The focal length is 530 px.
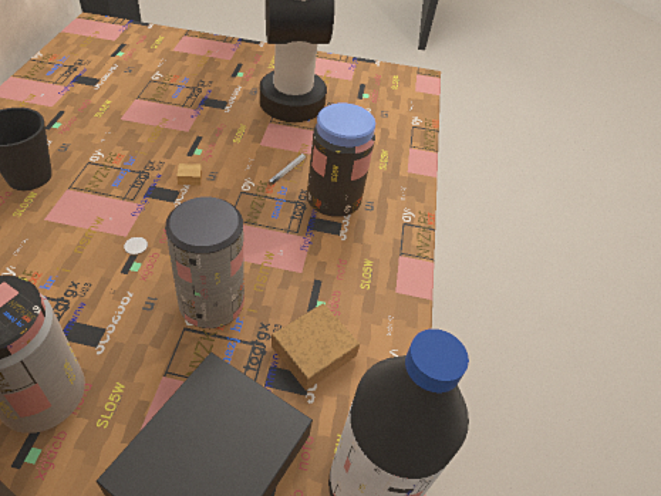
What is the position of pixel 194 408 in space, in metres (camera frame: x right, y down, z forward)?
(-0.110, 0.129, 0.423)

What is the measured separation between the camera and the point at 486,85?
7.673ft

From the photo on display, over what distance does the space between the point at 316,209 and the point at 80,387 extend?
0.316 meters

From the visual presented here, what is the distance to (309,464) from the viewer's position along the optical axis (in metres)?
0.442

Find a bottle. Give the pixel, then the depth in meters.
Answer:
(400, 432), 0.298 meters

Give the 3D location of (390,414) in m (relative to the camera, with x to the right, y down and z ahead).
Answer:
(0.033, 0.092, 0.300)

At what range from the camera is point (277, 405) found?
43.4 cm

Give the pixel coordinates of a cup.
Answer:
(19, 158)

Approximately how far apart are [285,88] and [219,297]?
0.370 m

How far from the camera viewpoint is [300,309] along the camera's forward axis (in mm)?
540

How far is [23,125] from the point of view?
0.598m

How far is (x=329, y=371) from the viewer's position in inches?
19.28

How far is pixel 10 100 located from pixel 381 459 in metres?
0.711

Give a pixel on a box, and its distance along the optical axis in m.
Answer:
(314, 346), 0.487 m

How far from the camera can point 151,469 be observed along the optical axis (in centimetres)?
38.9

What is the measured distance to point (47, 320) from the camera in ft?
1.219
